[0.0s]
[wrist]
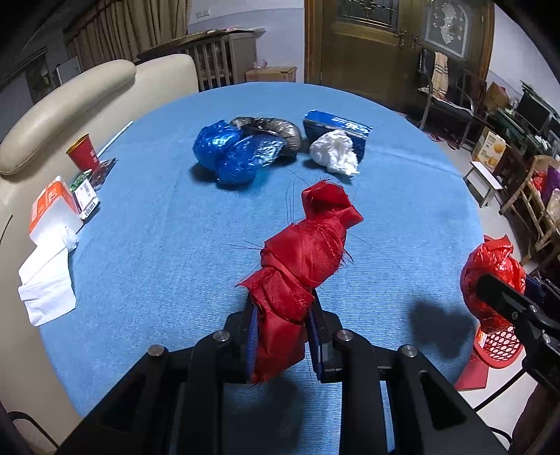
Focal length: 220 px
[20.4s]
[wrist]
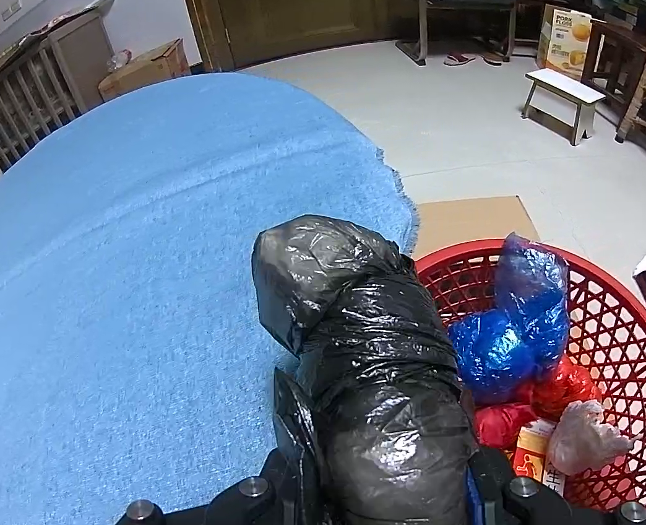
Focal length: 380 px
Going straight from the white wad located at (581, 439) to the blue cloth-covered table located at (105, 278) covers 376 millimetres.
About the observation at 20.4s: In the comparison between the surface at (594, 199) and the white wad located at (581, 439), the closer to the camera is the white wad located at (581, 439).
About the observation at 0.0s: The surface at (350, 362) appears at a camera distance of 62 millimetres.
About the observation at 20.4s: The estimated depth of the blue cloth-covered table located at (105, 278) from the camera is 250 millimetres.
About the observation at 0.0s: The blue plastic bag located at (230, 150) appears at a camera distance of 233 millimetres.
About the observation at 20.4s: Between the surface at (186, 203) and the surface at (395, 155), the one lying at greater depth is the surface at (395, 155).
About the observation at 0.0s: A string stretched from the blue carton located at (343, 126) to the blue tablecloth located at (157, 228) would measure 263 millimetres.
